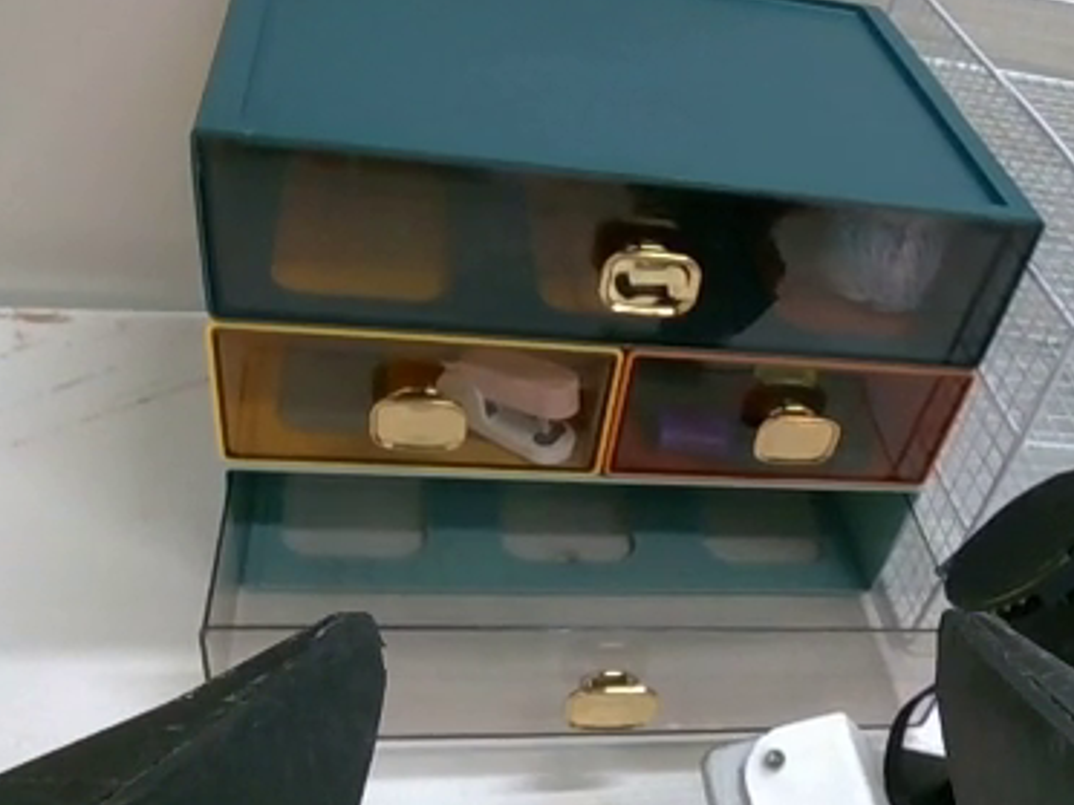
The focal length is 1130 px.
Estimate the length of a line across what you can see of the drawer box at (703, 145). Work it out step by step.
Actual span ≈ 31.7 cm
Edges: (201, 113), (996, 165)
Span in pixels = √((996 − 201)² + (165 − 113)²) = 797 px
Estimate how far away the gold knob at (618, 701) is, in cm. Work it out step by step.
Actual span ≈ 3.8 cm
Edges: (567, 701), (659, 701)
Span in pixels = 659 − 567 = 92 px
Distance = focal length × actual span ÷ span in pixels = 1130 × 3.8 ÷ 92 = 46.7 cm
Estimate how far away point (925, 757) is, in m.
0.361
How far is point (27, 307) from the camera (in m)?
0.699
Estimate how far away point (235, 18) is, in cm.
44.0
